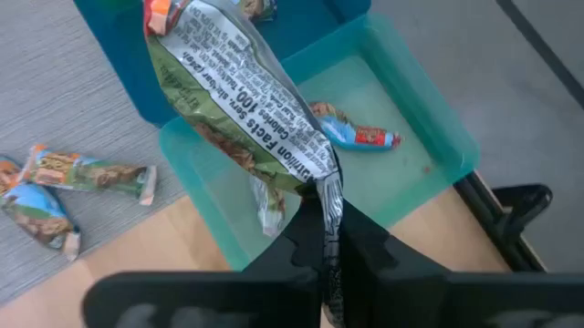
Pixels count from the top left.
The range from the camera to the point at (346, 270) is 75 millimetres.
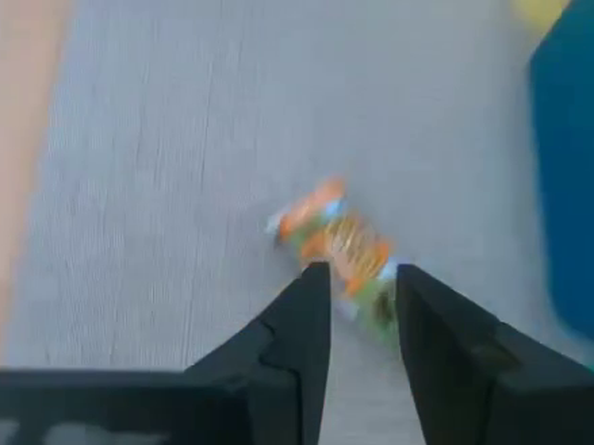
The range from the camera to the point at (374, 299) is 189 millimetres.
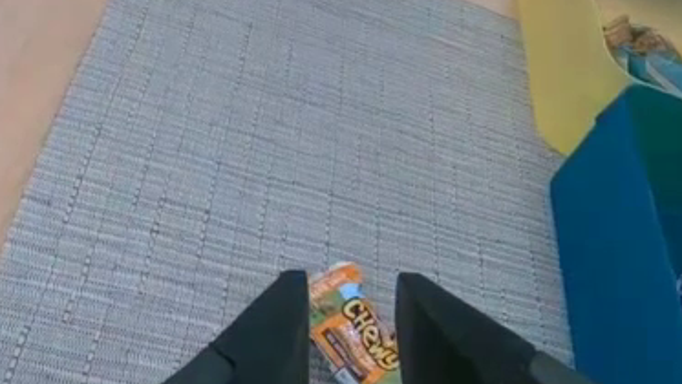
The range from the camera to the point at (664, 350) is 234 millimetres.
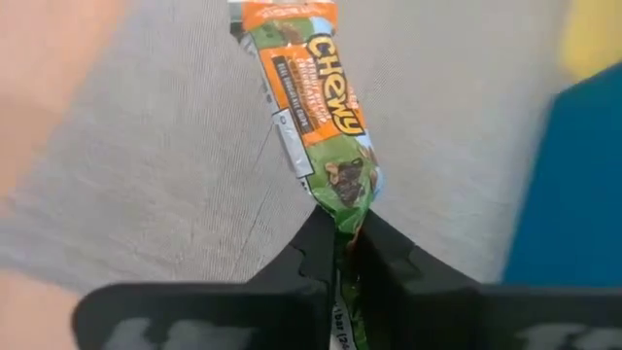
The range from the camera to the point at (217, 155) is 154 millimetres.
